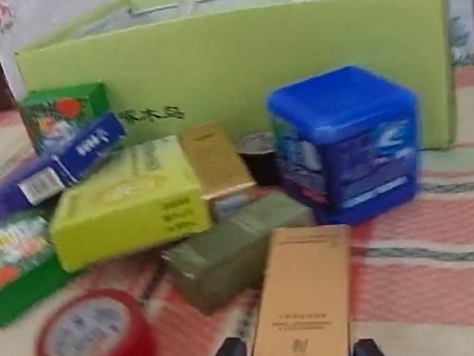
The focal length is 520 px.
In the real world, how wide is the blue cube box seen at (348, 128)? 6.8 cm
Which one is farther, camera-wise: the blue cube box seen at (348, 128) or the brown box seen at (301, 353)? The blue cube box
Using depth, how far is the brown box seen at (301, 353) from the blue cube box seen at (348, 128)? 11.2 cm
